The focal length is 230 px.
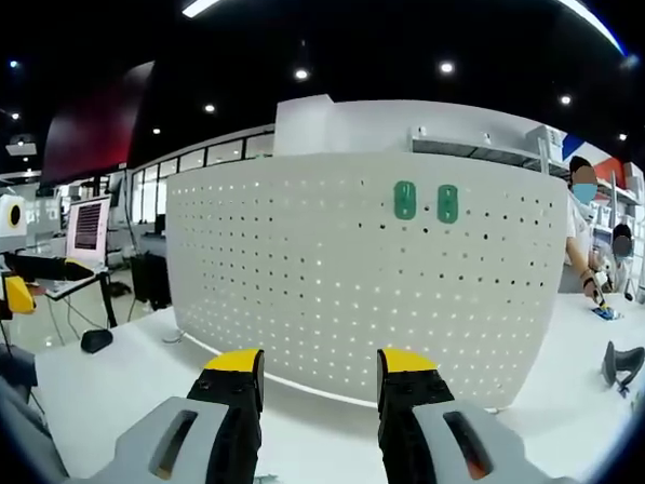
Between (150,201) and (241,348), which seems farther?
(150,201)

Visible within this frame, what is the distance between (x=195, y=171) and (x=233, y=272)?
207 millimetres

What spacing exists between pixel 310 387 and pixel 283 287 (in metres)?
0.183

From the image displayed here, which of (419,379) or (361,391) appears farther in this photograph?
(361,391)

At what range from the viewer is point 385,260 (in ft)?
0.876

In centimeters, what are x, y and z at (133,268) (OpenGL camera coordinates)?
(-215.1, -29.4, -192.9)

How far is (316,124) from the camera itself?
8.317 feet

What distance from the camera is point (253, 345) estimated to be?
36.0 centimetres

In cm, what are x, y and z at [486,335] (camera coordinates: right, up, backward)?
(21.7, -12.2, -22.5)

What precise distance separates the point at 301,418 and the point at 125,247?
16.372ft

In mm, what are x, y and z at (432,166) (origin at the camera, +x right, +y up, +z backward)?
(128, 88, -234)

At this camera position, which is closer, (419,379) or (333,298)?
(419,379)

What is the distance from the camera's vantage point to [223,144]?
3.881 metres

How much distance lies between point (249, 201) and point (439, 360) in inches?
14.05

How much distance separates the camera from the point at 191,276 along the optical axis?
15.74 inches

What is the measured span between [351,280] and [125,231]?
202.74 inches

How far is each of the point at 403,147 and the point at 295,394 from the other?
8.868ft

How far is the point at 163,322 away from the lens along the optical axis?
0.479 meters

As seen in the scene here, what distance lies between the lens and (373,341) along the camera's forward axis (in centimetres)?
28.2

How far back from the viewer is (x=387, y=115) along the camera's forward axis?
2433 millimetres

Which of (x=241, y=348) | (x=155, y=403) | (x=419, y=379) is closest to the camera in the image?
(x=419, y=379)

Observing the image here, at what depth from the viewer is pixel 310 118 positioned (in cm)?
254.8

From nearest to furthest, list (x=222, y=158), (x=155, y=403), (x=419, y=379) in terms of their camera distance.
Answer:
(x=419, y=379)
(x=155, y=403)
(x=222, y=158)
